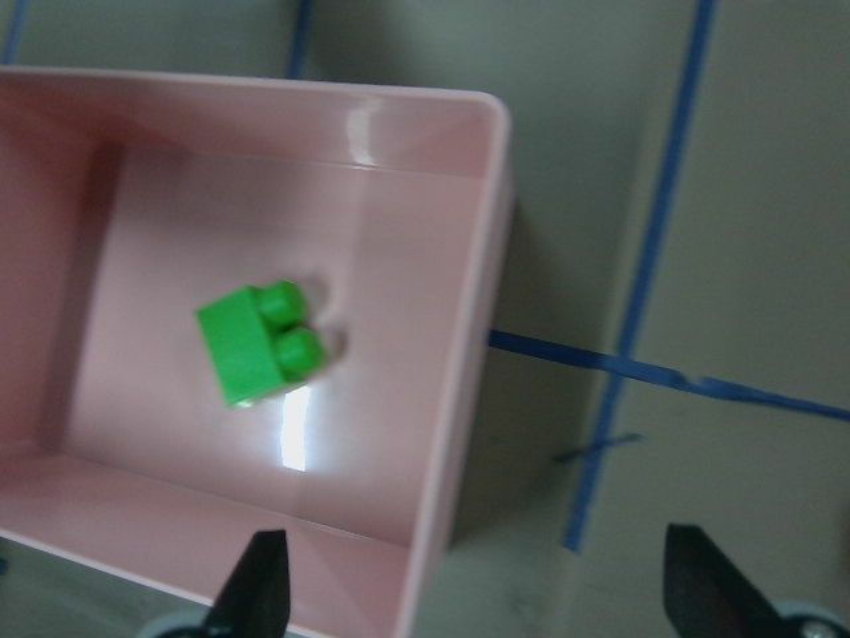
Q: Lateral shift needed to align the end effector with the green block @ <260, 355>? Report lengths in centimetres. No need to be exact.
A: 11 centimetres to the left.
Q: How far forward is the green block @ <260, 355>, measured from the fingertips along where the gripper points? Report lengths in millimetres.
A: 193 millimetres.
